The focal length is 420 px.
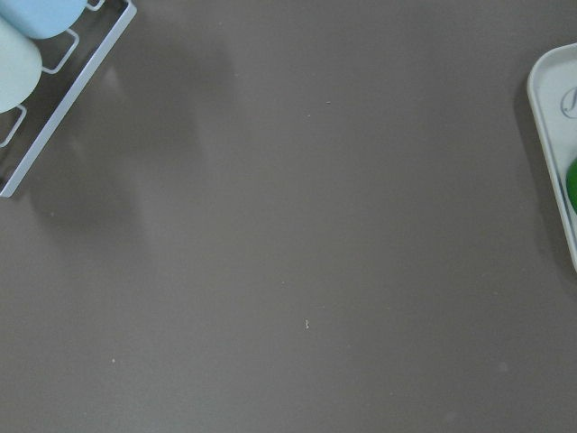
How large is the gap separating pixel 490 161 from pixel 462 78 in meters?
0.080

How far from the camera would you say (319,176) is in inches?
15.29

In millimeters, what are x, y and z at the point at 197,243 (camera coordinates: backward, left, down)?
(-395, 86, 23)

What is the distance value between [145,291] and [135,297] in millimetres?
11

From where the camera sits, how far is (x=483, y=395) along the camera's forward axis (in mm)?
377

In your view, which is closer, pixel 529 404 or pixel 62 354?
pixel 529 404

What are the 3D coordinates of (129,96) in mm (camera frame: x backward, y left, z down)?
(-401, 152, -117)

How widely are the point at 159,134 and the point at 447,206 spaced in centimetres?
27.6

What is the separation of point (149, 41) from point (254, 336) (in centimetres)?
29.7

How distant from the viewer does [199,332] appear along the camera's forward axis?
393mm

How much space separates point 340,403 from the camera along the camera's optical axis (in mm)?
385

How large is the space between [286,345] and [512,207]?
0.241m

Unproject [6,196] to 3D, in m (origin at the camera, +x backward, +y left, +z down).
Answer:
(-0.404, 0.273, -0.022)

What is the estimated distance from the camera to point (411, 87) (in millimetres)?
384

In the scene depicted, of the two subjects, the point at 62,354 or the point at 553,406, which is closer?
the point at 553,406

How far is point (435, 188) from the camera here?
382 mm

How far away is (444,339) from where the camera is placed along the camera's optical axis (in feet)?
1.245

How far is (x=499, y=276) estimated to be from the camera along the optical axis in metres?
0.377

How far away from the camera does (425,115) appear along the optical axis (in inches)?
15.08

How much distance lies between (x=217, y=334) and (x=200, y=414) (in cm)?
7.7
